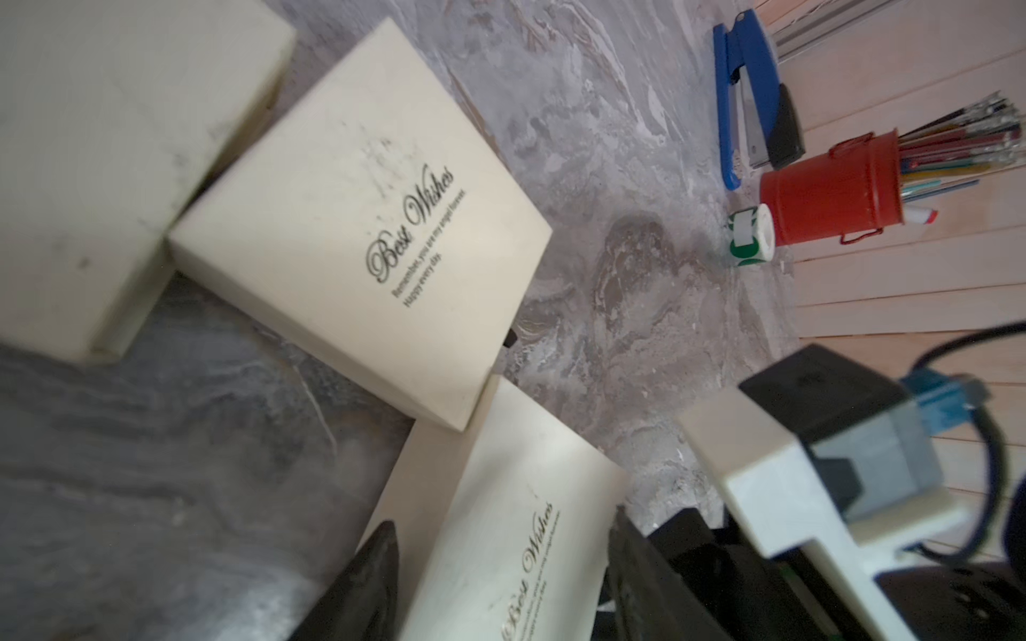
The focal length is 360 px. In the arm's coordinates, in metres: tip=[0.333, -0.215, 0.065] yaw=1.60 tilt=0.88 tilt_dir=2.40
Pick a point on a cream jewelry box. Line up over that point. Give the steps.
Cream jewelry box: pixel (368, 232)
Spot straight below the gripper: (485, 521)
Gap right in the picture ~ -0.033 m
Gap up in the picture ~ 0.073 m
Picture right, in the arm's axes = (cos(yaw), sin(yaw)) = (cos(1.60), sin(1.60)) = (-0.029, 1.000)
Picture up, in the arm's axes = (-sin(yaw), cos(yaw)) = (-1.000, -0.029)
Move = gap right * picture right + gap up * picture up = -0.033 * (-0.029, 1.000) + 0.073 * (-1.000, -0.029) = (-0.072, -0.035) m
New position = tip + move = (0.333, -0.215) + (-0.072, -0.035) = (0.261, -0.250) m
Distance to move = sqrt((-0.072)**2 + (-0.035)**2) = 0.080 m
Already lined up (within 0.02 m)? 0.080 >= 0.02, so no
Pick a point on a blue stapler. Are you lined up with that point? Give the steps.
Blue stapler: pixel (775, 139)
Spot straight below the gripper: (485, 521)
Gap right in the picture ~ 0.320 m
Gap up in the picture ~ 0.234 m
Picture right, in the arm's axes = (cos(yaw), sin(yaw)) = (cos(1.60), sin(1.60)) = (-0.029, 1.000)
Picture up, in the arm's axes = (-sin(yaw), cos(yaw)) = (-1.000, -0.029)
Move = gap right * picture right + gap up * picture up = 0.320 * (-0.029, 1.000) + 0.234 * (-1.000, -0.029) = (-0.243, 0.313) m
New position = tip + move = (0.333, -0.215) + (-0.243, 0.313) = (0.090, 0.098) m
Distance to move = sqrt((-0.243)**2 + 0.313**2) = 0.396 m
Lined up (within 0.02 m)? 0.396 >= 0.02, so no
